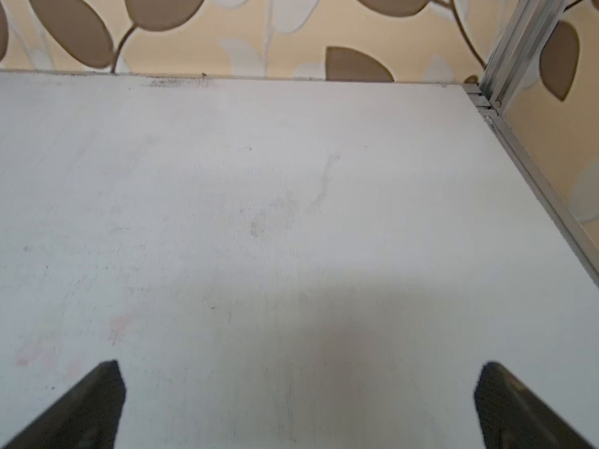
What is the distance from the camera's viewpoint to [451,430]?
0.692ft

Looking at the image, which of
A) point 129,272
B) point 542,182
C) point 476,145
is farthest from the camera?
point 476,145

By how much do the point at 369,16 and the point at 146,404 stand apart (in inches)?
17.16

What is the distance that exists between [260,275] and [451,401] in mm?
144

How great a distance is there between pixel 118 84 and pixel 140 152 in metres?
0.134

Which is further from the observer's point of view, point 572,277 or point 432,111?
point 432,111

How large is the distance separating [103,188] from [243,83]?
0.686 ft

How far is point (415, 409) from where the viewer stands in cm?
21.6

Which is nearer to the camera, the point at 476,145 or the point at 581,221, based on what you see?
the point at 581,221

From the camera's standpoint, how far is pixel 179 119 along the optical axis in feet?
1.208

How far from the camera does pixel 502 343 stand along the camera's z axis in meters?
0.245

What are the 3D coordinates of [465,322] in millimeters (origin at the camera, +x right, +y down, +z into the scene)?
(117, 63, 251)

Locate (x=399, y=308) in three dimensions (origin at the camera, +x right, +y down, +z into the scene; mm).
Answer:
(72, 55, 253)

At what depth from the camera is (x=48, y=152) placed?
32.3cm

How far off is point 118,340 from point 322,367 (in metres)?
0.131

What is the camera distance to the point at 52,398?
0.674 feet

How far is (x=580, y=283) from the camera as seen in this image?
11.22 inches

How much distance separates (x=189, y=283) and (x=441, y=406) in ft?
0.587

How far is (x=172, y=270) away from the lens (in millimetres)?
258

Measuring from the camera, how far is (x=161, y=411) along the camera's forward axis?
20.6 centimetres

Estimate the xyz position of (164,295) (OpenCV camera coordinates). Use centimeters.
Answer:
(-9.4, 4.5, 24.7)

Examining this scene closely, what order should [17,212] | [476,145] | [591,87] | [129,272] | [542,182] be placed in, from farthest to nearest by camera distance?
[476,145] → [542,182] → [591,87] → [17,212] → [129,272]

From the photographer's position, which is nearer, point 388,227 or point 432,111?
point 388,227
